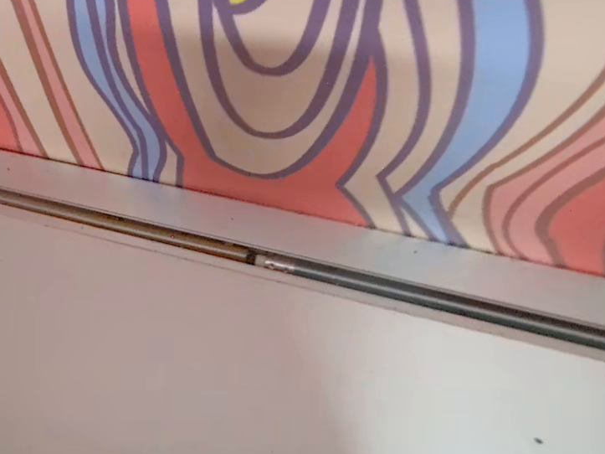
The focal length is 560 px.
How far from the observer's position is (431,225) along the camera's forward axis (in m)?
0.272

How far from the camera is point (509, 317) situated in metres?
0.270

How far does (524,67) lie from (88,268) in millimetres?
185

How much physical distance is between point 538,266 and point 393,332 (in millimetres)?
73

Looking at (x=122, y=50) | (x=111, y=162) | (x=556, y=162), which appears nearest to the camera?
(x=122, y=50)

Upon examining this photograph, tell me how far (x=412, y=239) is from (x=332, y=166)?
6.1cm

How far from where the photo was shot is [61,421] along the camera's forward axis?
22.7 cm

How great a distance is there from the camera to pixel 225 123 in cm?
22.7

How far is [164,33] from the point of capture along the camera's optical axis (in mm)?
185

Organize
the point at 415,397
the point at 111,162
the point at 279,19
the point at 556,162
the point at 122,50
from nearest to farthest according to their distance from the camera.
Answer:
the point at 279,19, the point at 122,50, the point at 556,162, the point at 415,397, the point at 111,162

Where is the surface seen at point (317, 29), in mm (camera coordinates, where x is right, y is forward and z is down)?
(3, 174, -55)

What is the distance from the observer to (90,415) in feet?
0.751

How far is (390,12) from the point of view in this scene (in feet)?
0.541

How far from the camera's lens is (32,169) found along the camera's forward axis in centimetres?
28.1

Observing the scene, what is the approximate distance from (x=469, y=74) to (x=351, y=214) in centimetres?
9.9

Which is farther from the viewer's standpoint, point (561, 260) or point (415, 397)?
point (561, 260)

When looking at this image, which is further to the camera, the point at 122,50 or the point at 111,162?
the point at 111,162

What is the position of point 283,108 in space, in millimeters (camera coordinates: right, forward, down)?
(-9, 213, -41)

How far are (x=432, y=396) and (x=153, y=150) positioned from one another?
151 millimetres

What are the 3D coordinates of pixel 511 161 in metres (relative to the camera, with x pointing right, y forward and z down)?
(0.068, 0.222, -0.022)

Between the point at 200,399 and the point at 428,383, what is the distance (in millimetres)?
91

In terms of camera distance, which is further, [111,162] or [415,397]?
[111,162]

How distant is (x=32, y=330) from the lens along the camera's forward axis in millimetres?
239
